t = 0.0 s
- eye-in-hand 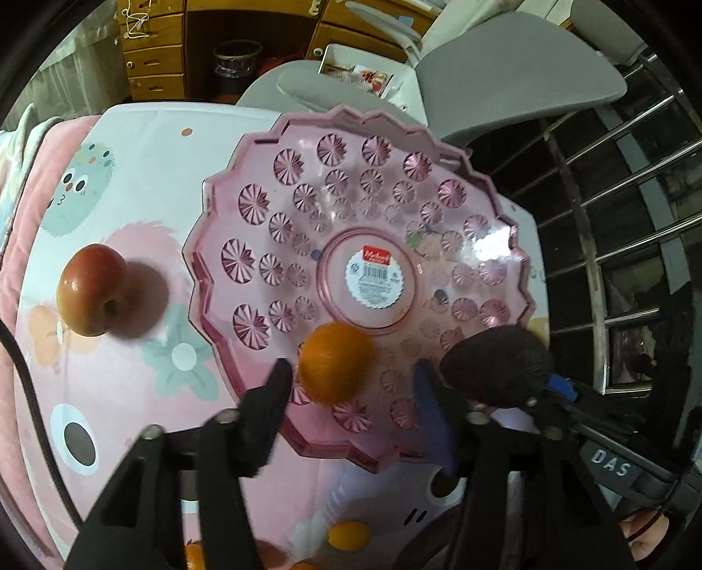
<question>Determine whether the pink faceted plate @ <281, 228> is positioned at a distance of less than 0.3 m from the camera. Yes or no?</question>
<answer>Yes.</answer>
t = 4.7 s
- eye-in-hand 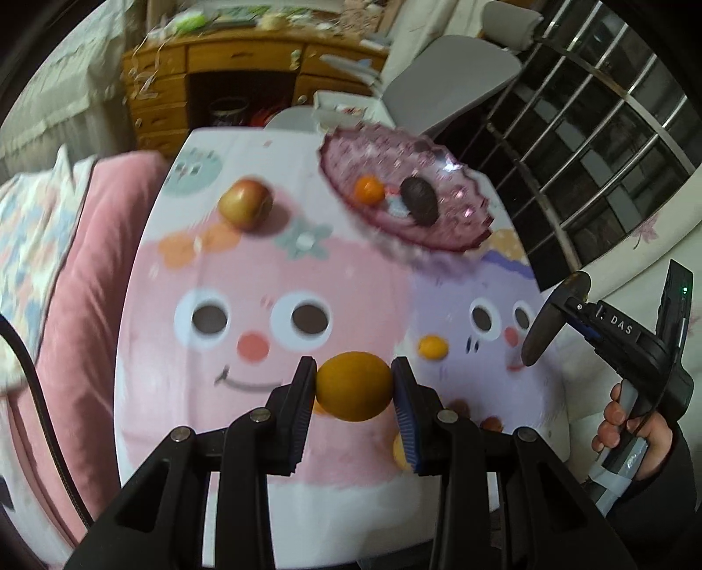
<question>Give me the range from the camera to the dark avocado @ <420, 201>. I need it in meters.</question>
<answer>0.370</answer>
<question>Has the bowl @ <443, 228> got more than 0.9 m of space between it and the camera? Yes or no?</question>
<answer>No.</answer>
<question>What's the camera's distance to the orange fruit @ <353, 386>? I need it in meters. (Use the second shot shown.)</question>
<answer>0.104</answer>
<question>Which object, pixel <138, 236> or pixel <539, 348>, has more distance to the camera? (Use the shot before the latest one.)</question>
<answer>pixel <138, 236></answer>
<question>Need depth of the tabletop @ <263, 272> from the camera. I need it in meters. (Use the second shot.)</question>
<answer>0.307</answer>
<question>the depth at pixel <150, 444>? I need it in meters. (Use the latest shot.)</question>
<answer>0.191</answer>
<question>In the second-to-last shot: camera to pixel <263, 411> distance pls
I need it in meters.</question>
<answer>0.080</answer>
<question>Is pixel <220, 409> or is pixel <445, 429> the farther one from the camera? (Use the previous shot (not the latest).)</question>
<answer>pixel <220, 409></answer>
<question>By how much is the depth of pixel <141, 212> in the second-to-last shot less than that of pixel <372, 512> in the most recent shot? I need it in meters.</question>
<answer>0.042</answer>
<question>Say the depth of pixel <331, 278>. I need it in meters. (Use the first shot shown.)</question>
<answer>0.226</answer>
